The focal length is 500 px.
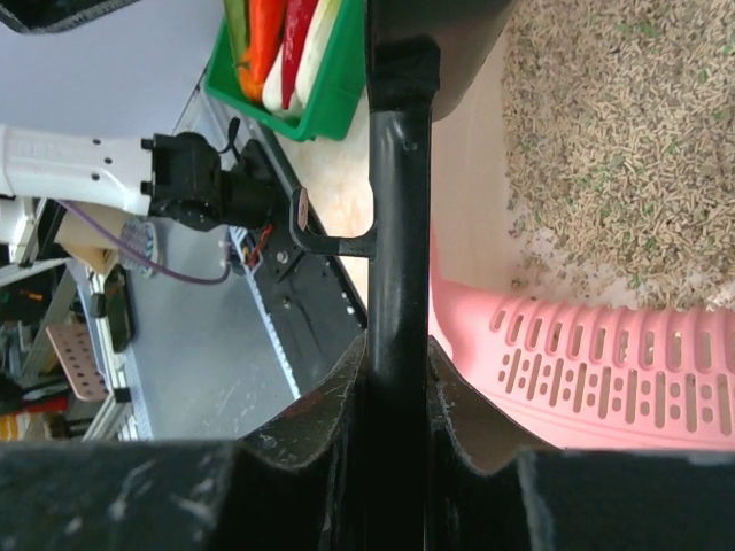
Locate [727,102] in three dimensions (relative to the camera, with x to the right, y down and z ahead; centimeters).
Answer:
(21.4, -10.3, 27.5)

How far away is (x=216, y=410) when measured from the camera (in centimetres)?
67.3

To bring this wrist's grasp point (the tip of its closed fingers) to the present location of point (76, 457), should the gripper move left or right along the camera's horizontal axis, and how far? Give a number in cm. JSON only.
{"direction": "left", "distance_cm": 2.9}

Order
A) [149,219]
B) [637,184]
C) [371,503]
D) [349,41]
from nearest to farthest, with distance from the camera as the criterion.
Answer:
[371,503] < [637,184] < [349,41] < [149,219]

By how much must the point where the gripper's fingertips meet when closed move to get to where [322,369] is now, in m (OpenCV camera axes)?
(-0.055, 0.076, 0.373)

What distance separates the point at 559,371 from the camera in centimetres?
25.7

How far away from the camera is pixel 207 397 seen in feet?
2.276

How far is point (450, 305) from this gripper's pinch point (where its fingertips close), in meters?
0.164

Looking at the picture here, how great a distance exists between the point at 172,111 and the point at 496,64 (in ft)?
1.986

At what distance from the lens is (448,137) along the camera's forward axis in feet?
1.357

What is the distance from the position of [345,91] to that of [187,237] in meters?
0.395

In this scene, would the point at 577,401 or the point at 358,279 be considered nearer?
the point at 577,401

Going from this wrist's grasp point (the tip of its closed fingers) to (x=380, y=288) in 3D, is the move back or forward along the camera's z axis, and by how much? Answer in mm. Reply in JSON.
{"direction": "back", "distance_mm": 46}

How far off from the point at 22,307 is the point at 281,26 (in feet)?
10.731

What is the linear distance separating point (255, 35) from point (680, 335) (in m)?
0.507

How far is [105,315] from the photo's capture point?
96.5 centimetres

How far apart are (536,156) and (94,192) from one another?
0.407 meters

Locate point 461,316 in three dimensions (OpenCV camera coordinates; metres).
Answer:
(0.058, 0.025, 0.302)

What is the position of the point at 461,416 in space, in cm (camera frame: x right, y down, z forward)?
(1.7, 2.5, 8.8)

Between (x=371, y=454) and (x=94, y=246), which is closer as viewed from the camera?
(x=371, y=454)

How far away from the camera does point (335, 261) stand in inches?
21.45

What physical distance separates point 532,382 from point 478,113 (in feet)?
0.779

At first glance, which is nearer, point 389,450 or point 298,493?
point 298,493

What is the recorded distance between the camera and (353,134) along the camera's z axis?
530 millimetres

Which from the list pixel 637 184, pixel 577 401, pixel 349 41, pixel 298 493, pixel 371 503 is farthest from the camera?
pixel 349 41

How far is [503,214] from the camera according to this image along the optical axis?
384 mm

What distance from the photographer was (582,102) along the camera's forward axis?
33.9cm
